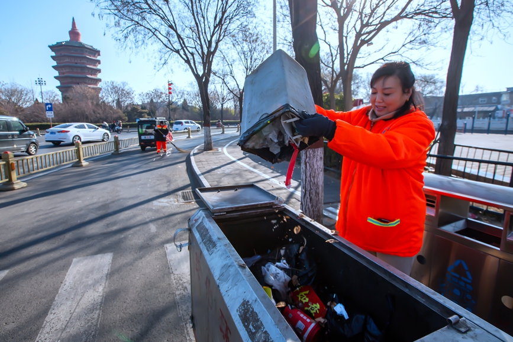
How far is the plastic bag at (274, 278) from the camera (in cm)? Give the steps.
Edge pixels: (261, 266), (288, 291)
Physical span ≈ 25.0 cm
Span in the image = √((288 − 261)² + (291 − 266)²) = 37 px
Focal length ≈ 270 px
Distance from the camera = focal length × physical span ÷ span in the image = 270 × 25.0 ÷ 37 = 182.4 cm
